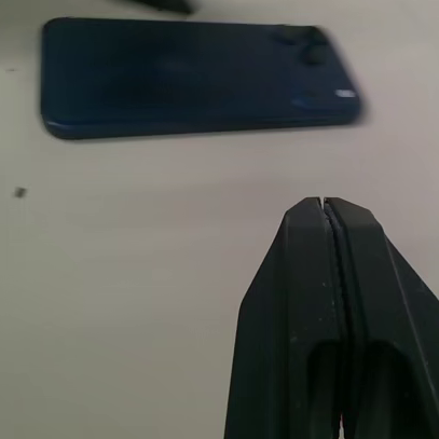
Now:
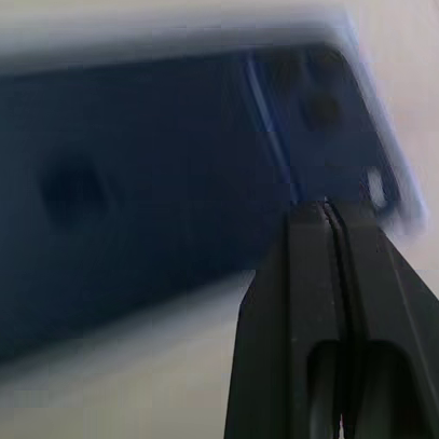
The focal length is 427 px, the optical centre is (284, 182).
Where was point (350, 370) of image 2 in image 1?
on the gripper
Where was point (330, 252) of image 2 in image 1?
on the gripper
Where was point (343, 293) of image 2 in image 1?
on the gripper
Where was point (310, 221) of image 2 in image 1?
on the gripper
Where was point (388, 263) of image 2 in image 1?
on the gripper
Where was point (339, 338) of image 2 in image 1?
on the gripper
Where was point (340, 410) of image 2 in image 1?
on the gripper
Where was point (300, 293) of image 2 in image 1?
on the gripper
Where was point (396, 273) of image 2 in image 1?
on the gripper
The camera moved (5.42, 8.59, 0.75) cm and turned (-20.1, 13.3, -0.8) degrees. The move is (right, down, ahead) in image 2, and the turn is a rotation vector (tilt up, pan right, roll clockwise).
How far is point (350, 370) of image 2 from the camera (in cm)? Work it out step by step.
Match in image 1: it moves with the camera, so can't triangulate
Estimated depth ≈ 6.1 cm
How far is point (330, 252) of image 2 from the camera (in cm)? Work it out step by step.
Match in image 1: it moves with the camera, so can't triangulate
Estimated depth ≈ 7.3 cm
